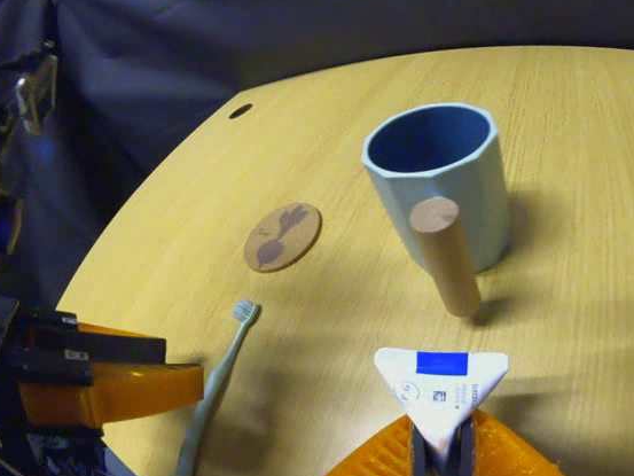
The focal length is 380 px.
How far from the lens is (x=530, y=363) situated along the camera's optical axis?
0.172 m

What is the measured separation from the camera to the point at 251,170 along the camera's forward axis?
49.4 cm

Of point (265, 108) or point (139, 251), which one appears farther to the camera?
point (265, 108)

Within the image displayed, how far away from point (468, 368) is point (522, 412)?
8.3 cm

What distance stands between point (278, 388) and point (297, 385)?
0.056 feet

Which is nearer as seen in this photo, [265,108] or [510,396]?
[510,396]

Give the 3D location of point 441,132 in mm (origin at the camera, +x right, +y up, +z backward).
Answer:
(78, 81, -226)

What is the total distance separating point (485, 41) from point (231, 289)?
0.567m

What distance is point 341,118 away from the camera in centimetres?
48.8

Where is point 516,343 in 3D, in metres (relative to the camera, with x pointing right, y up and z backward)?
(0.114, -0.071, -0.185)

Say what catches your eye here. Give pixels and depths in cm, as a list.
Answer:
- toothpaste (440,387): 11.8 cm
- cup (437,180): 17.3 cm

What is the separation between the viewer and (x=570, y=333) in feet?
0.557

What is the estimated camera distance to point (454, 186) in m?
0.175

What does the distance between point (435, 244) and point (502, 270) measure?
10.2 cm

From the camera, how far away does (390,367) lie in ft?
0.428

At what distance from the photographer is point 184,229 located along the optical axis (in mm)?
470

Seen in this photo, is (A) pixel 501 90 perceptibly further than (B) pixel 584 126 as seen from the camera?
Yes

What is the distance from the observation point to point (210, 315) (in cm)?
33.6
